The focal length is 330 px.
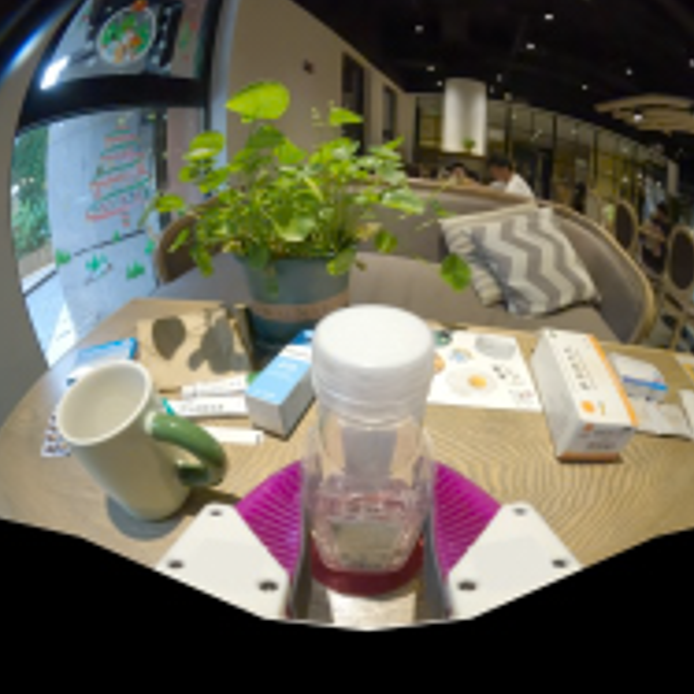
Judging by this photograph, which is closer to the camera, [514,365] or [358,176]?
[358,176]

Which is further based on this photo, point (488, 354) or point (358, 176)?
point (488, 354)

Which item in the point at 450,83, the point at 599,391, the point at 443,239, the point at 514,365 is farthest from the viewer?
the point at 450,83

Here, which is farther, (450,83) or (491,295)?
(450,83)

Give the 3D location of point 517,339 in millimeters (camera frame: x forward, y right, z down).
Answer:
(403, 234, -9)

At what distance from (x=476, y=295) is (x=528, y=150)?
17.957ft

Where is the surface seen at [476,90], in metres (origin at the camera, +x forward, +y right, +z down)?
(3.374, 1.863, -3.812)

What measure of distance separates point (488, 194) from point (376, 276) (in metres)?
0.597

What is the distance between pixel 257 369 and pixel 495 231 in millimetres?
990

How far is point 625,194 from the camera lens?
383.1 cm

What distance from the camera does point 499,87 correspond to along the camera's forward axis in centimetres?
349.6

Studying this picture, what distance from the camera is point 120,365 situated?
199 millimetres

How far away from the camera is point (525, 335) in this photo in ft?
1.349

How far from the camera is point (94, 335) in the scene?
16.65 inches

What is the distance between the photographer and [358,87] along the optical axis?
327.0cm

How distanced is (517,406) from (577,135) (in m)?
6.541

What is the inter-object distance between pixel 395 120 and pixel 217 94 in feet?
15.018

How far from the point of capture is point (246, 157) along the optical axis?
0.867 ft

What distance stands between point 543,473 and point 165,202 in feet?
1.468

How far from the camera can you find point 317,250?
31.8cm

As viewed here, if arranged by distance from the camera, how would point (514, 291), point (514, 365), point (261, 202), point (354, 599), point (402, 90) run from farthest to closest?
point (402, 90), point (514, 291), point (514, 365), point (261, 202), point (354, 599)

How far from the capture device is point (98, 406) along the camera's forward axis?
0.623 feet

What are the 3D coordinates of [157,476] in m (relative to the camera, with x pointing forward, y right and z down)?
(0.178, -0.129, 0.088)
